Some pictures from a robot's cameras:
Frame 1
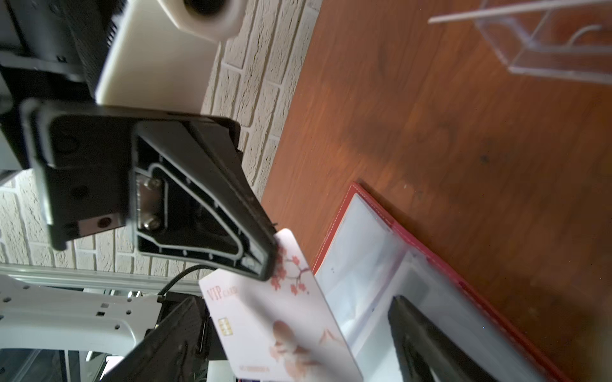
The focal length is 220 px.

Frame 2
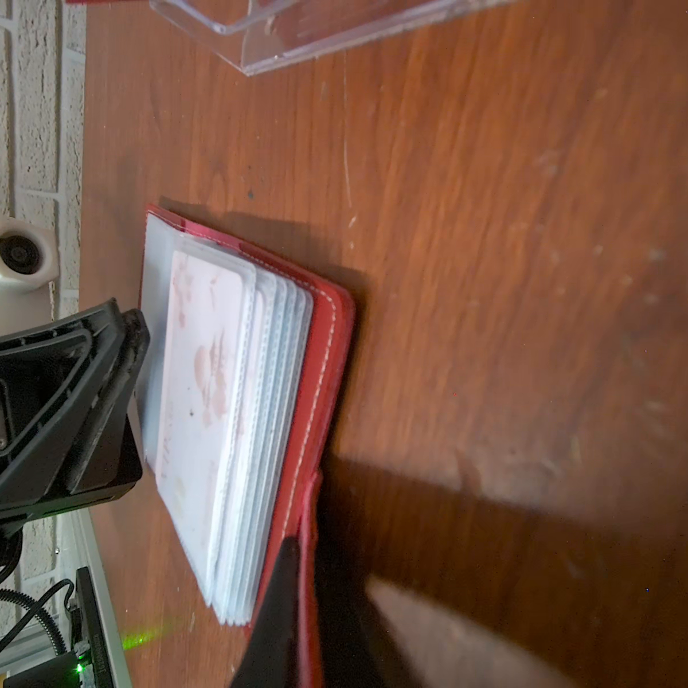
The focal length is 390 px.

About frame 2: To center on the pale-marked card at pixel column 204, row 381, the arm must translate left.
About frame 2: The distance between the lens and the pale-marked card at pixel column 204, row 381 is 11.4cm.
